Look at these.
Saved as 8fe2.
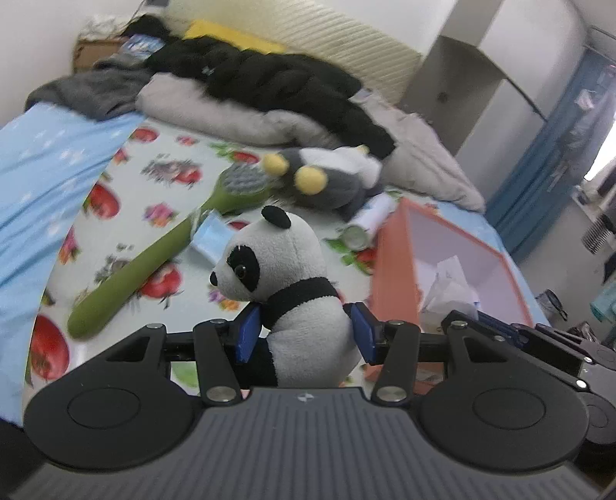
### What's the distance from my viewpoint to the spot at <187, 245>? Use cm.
41.1

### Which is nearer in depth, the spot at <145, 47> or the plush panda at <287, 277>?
plush panda at <287, 277>

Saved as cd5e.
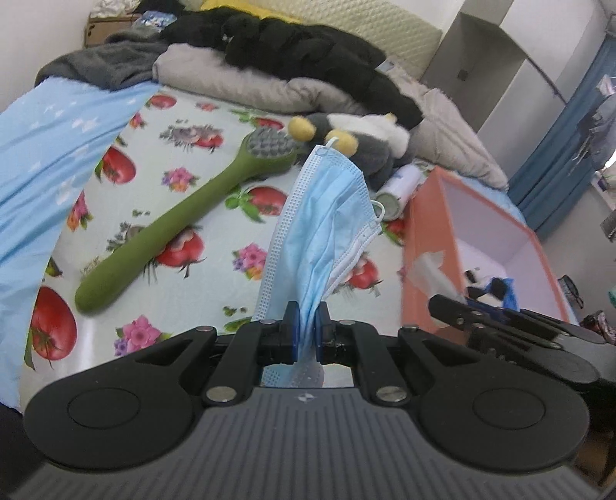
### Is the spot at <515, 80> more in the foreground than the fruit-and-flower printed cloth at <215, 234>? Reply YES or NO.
NO

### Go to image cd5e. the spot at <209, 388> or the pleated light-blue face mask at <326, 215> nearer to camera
spot at <209, 388>

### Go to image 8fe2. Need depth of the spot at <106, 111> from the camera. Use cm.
54.3

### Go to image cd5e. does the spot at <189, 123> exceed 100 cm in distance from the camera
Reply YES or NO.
NO

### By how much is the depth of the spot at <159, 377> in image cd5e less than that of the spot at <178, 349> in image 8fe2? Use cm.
2.8

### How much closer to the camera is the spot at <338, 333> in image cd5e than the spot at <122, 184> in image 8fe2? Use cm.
32.1

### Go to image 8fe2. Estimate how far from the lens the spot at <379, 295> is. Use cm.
44.8

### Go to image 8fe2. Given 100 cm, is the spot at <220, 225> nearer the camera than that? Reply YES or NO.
YES

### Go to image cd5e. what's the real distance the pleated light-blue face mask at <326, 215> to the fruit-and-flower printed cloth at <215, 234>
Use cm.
22.4

